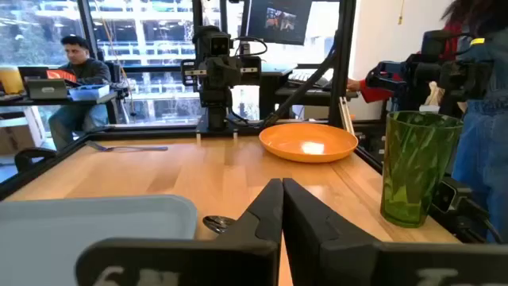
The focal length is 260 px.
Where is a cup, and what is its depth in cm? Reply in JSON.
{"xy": [422, 133], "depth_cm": 33.1}
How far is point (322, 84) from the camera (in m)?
1.034
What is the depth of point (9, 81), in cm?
172.6
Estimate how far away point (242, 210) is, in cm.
41.9
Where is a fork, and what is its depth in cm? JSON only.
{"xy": [92, 144], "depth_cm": 71.0}
